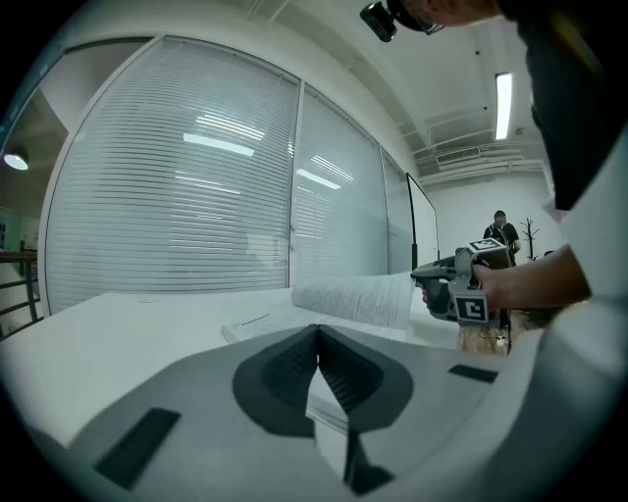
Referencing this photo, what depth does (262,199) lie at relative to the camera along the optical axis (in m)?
0.620

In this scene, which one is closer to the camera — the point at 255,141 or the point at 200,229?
the point at 200,229

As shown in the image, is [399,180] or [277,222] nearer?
[277,222]

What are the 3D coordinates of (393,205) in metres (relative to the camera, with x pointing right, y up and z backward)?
(0.900, 0.511, -1.520)

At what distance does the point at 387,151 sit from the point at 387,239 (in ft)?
3.736

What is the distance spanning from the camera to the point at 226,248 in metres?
0.527

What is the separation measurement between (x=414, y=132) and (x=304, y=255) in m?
3.216

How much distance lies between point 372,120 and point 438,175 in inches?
79.15

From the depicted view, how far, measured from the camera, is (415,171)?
7.980ft

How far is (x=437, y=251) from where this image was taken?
1.571 metres

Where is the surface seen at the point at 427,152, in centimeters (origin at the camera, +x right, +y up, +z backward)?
(235.6, 205.2, -230.9)

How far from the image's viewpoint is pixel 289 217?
701 millimetres

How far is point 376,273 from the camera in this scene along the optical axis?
1203 millimetres

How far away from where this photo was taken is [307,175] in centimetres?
77.8

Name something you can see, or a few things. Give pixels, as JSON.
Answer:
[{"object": "person", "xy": [500, 230]}]

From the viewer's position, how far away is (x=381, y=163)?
139.7 cm

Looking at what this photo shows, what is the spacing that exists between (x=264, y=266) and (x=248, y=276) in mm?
81

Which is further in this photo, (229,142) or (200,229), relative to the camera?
(229,142)
